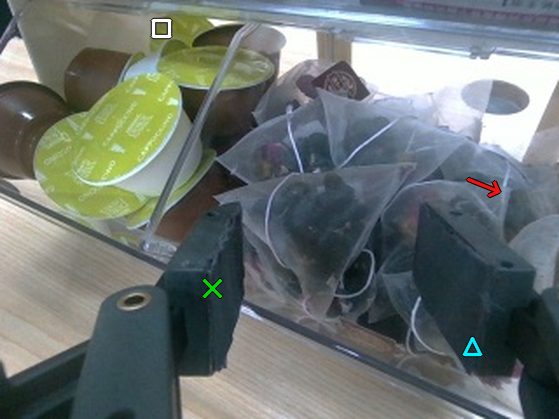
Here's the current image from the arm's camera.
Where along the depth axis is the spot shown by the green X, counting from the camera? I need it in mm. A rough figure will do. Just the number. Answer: 69
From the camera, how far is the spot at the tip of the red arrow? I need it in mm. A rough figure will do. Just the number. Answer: 124
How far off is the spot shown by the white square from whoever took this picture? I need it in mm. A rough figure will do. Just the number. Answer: 202
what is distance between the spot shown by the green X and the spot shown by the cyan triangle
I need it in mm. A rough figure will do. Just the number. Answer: 52
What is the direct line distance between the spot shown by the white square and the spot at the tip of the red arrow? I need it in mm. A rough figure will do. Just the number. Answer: 180
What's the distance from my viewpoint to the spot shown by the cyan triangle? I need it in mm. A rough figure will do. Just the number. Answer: 73
